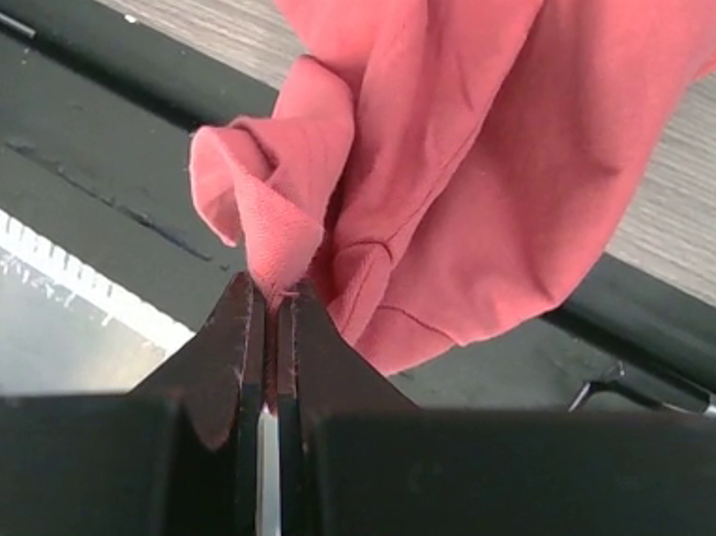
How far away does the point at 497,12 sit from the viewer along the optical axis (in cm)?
26.4

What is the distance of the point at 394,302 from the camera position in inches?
11.04

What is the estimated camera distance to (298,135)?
15.9cm

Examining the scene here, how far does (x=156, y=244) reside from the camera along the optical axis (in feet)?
1.260

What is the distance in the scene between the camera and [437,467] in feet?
0.109

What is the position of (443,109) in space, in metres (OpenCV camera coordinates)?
(0.030, -0.057, 0.263)

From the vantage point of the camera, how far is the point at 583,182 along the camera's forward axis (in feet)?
0.865

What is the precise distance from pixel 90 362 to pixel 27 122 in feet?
0.488

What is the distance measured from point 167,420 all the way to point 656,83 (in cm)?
24.1

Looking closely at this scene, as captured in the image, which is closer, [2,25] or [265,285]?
[265,285]

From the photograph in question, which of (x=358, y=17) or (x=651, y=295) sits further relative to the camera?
(x=651, y=295)

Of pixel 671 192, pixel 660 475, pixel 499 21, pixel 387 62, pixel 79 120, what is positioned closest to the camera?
pixel 660 475

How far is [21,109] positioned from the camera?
38.2 centimetres

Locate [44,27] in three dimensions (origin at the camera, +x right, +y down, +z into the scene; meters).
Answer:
(-0.170, -0.130, 0.374)

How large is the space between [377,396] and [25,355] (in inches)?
16.96

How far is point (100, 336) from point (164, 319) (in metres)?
0.052

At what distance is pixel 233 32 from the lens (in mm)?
326

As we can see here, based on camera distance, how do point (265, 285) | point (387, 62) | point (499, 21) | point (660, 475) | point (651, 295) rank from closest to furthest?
point (660, 475)
point (265, 285)
point (387, 62)
point (499, 21)
point (651, 295)

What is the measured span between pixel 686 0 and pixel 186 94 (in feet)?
0.743

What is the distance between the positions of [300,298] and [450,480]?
0.092 m

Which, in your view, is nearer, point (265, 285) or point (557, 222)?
point (265, 285)

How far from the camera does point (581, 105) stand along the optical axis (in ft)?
0.851

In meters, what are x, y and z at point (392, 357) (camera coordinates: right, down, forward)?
(0.012, 0.033, 0.281)
